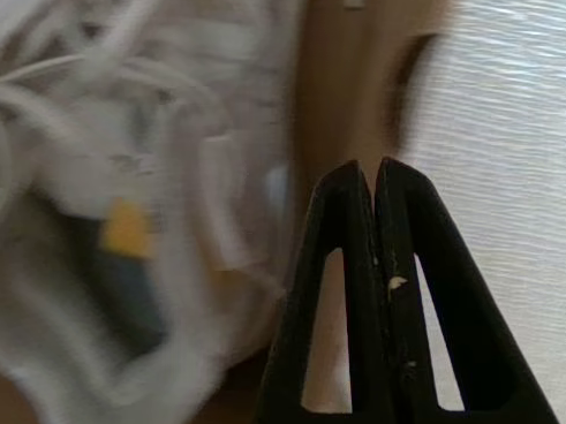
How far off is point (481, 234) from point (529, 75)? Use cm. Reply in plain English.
The straight-line distance between point (529, 75) and point (481, 234) is 7.3 cm.
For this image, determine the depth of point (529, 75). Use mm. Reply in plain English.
The range from the camera to point (529, 75) is 298 mm.
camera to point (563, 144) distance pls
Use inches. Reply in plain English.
The distance from the camera to point (563, 144) is 12.2 in.
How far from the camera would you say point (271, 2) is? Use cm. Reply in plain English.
Measured from the camera, point (271, 2) is 22.1 cm away.
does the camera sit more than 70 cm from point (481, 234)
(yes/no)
no
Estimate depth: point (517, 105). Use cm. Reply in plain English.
Point (517, 105) appears at a camera distance of 30.3 cm.
